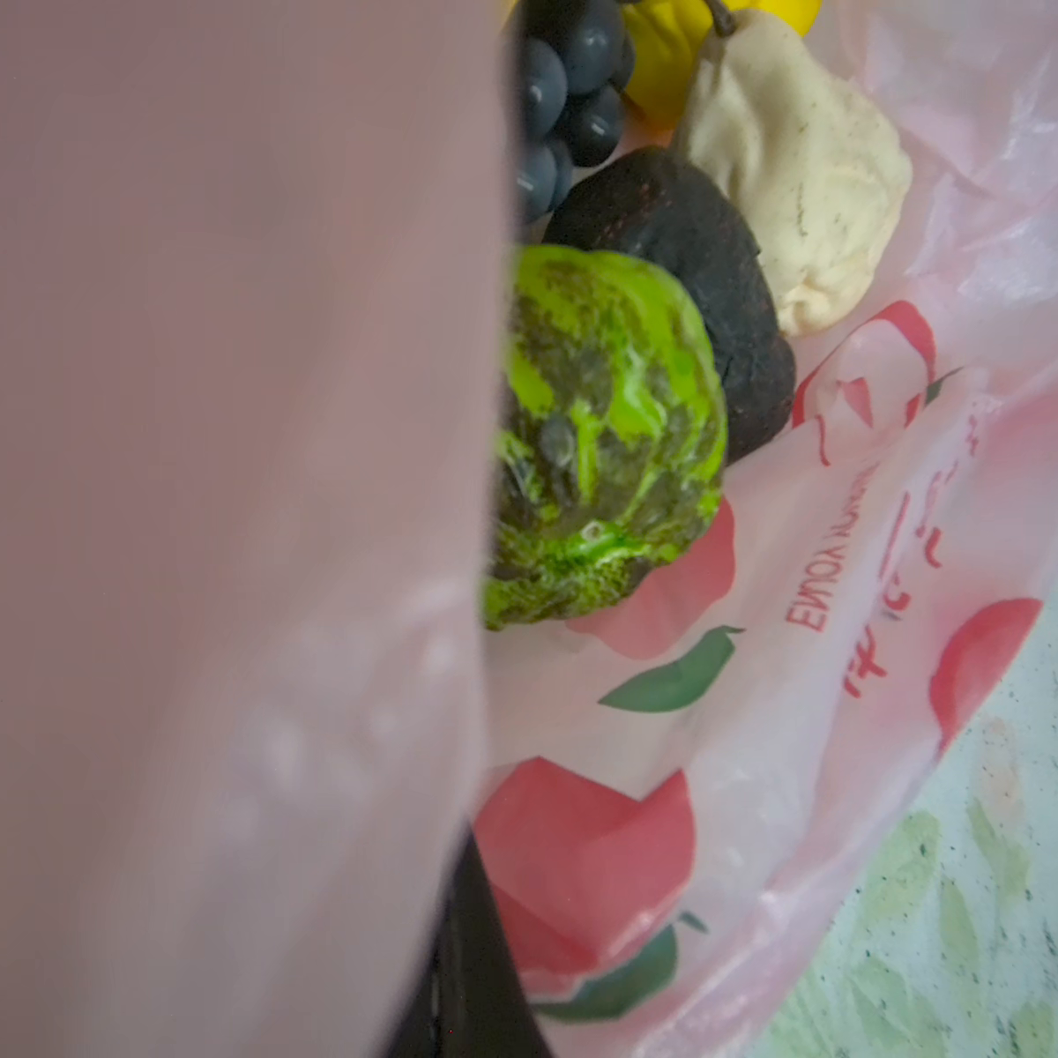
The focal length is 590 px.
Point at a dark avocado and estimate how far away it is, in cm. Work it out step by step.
Pixel: (649, 207)
Edges: (596, 172), (790, 407)
Size in the image = √((790 − 596)² + (407 − 172)²) = 305 px
Actual size ≈ 7.1 cm
Distance = focal length × actual size / size in the image = 590 × 7.1 / 305 = 13.7 cm
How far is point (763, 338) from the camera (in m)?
0.140
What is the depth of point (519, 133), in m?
0.138
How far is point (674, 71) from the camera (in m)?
0.166
